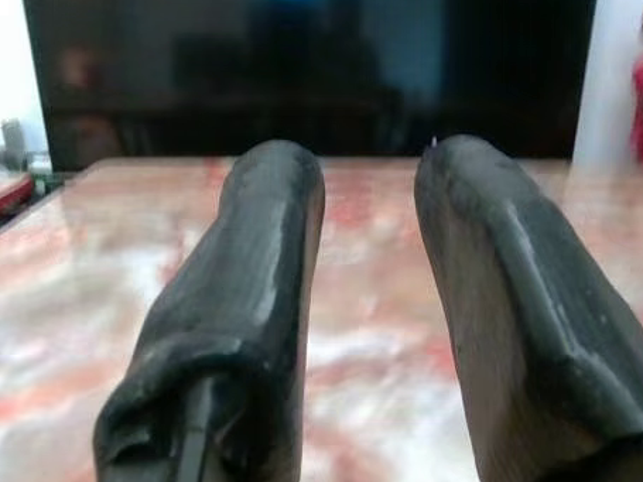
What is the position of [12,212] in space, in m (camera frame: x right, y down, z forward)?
(-0.443, -0.041, 0.838)

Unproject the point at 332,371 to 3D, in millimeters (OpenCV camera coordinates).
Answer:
(8, 92, 402)

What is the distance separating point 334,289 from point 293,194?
1.494ft

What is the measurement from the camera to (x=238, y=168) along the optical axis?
85 mm

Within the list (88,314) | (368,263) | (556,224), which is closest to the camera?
(556,224)

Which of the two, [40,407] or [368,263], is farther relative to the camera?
[368,263]

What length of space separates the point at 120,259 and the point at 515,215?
0.564m

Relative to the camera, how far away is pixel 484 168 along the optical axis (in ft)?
0.259

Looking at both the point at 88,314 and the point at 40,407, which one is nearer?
the point at 40,407

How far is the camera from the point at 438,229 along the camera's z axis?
8.8 centimetres

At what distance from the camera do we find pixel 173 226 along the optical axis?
0.689 meters

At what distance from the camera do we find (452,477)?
310 mm

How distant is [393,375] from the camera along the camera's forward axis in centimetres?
39.9

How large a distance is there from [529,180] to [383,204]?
0.713 meters

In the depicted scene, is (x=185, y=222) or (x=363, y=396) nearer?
(x=363, y=396)

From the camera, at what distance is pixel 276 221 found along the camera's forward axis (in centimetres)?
7.2

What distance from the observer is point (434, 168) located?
8.9 cm

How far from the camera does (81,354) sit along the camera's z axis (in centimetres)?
42.1

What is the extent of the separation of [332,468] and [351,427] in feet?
0.119

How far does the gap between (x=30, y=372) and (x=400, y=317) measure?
27.8 cm

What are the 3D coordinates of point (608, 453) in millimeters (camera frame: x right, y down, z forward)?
(34, 25, 65)

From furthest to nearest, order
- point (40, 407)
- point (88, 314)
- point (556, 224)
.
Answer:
point (88, 314), point (40, 407), point (556, 224)

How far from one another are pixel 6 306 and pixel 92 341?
0.342 feet
